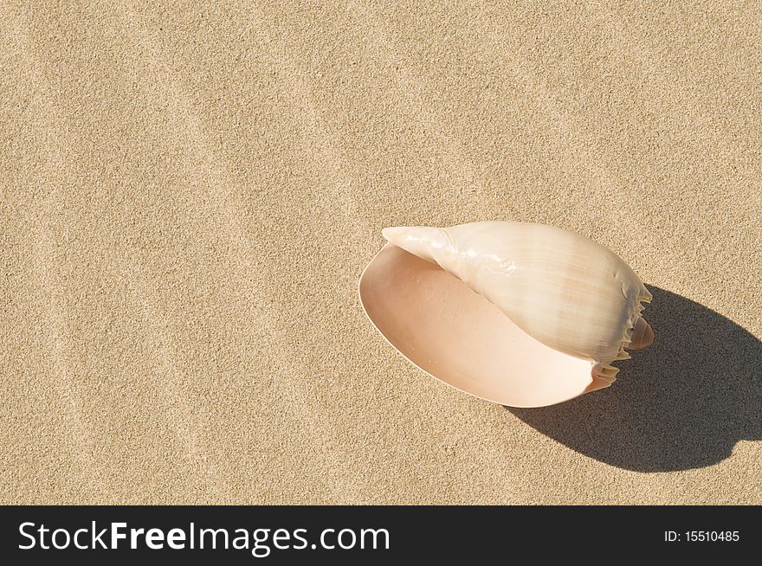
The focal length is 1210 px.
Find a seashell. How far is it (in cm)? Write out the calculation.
Location: (507, 307)
Endpoints: (362, 284), (653, 336)
Span in pixels = √((653 - 362)² + (336 - 284)²) = 296 px
Physical span ≈ 20.9 cm
Depth = focal length · physical span / span in pixels = 1210 · 20.9 / 296 = 85.4 cm
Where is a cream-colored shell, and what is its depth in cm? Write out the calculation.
Location: (542, 281)
Endpoints: (386, 229), (636, 323)
Span in pixels = √((636 - 386)² + (323 - 229)²) = 267 px
Physical span ≈ 18.1 cm
Depth = focal length · physical span / span in pixels = 1210 · 18.1 / 267 = 82.0 cm
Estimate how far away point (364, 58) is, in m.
0.951
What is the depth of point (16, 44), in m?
0.957
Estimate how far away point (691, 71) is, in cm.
94.1
